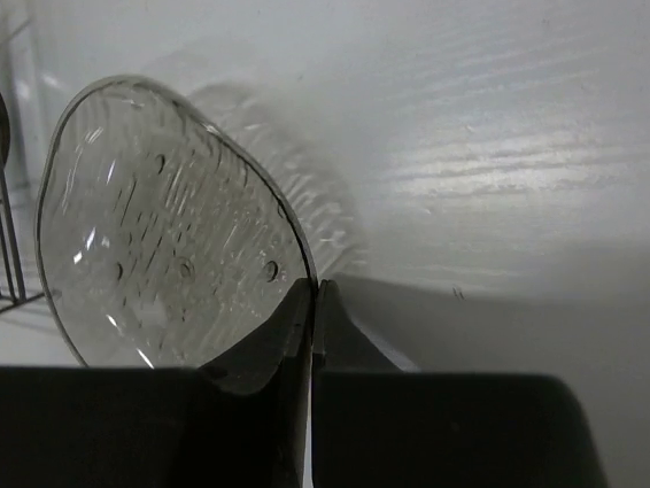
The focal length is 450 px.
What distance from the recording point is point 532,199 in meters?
0.110

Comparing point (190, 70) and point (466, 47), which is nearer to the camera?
point (466, 47)

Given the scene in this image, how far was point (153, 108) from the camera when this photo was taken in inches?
6.69

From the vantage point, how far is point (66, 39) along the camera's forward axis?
248 mm

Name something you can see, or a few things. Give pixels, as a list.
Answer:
- clear grey plate (164,225)

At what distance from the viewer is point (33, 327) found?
13.27 inches

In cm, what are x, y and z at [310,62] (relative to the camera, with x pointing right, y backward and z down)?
(-0.5, -14.6, -5.9)

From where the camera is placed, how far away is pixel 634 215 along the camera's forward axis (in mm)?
97

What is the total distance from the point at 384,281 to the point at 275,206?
47mm

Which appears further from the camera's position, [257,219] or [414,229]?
[257,219]

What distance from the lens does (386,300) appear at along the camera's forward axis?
14.0 centimetres

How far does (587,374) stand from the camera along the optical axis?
107mm

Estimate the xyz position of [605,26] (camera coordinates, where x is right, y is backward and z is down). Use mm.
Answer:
(61, -95, -47)

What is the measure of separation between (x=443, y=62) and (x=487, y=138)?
24 millimetres

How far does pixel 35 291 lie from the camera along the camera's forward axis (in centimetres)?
31.7

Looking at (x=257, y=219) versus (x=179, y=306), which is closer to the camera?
(x=257, y=219)

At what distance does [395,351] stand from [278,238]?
2.17 inches
